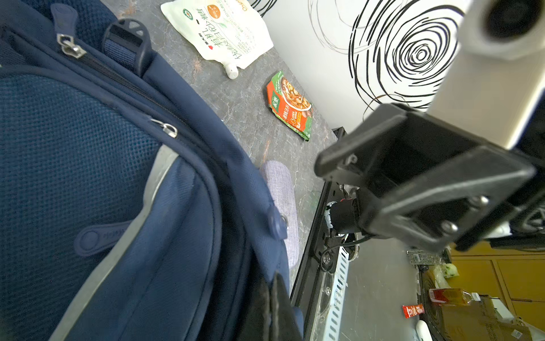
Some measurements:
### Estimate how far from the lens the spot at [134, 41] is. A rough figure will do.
Approximately 0.14 metres.

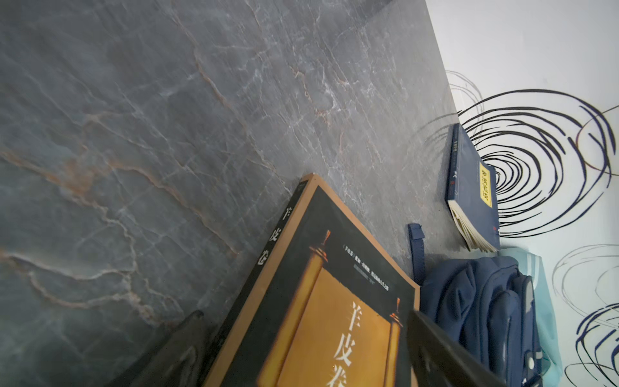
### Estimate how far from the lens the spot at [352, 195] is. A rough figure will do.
Approximately 0.18 metres.

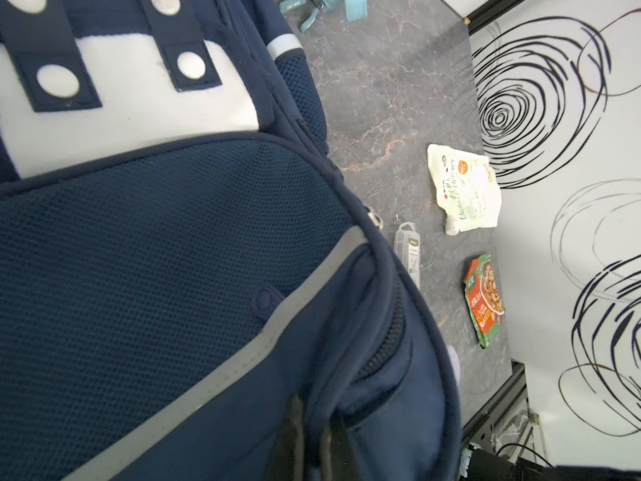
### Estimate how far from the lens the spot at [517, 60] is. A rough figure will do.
Approximately 0.61 metres.

